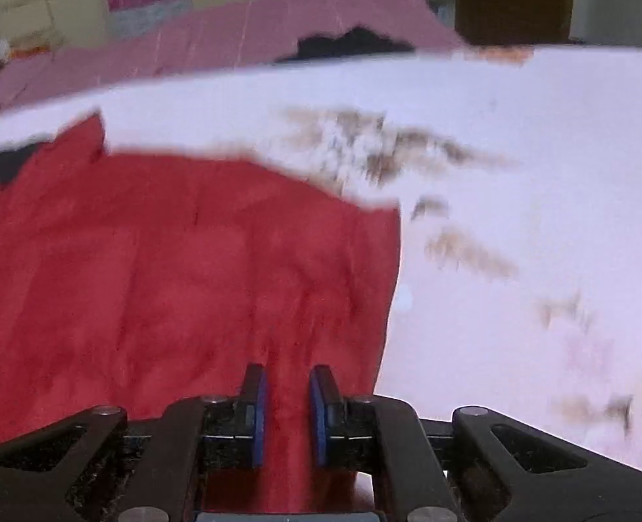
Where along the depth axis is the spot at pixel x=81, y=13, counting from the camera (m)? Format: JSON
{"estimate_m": 2.1}
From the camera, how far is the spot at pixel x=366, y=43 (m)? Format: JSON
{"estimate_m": 1.1}
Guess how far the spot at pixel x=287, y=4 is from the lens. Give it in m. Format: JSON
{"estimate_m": 1.7}
